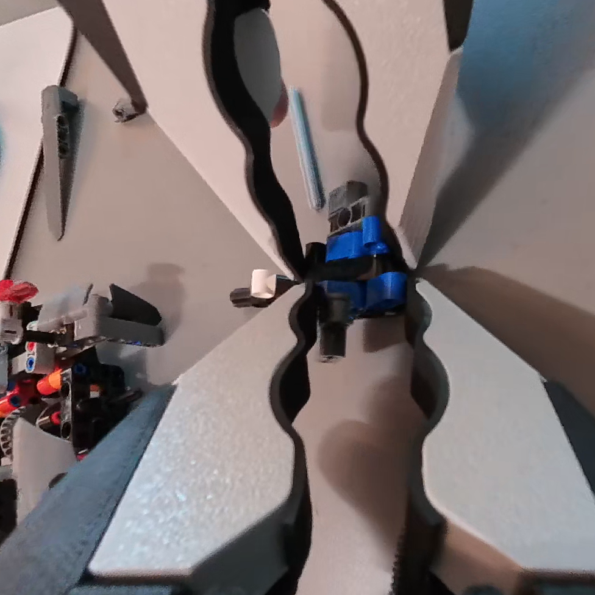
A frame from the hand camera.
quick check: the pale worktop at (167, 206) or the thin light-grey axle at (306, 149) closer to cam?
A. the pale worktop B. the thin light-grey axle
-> B
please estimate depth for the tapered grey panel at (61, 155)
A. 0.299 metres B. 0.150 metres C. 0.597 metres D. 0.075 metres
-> A
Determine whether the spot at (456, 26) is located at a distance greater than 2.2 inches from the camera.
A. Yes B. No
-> A
